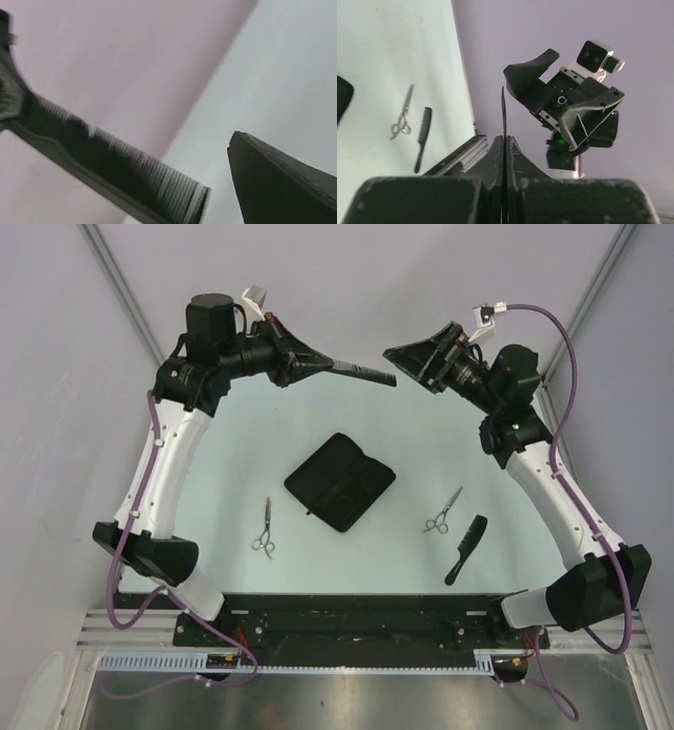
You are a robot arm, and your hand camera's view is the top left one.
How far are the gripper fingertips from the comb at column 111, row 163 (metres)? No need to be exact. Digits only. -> 0.05
